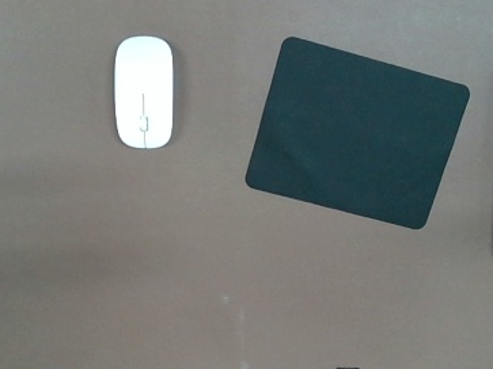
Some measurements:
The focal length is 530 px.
Quick one: is the mouse at (145, 60) under 0.03m wide? (yes/no) Answer: No.
Estimate the camera's range to the mouse at (145, 60). I need it in meters. Answer: 0.53m.
What's the end-to-end length of the mouse at (145, 60)? I need it in meters. Answer: 0.11m.
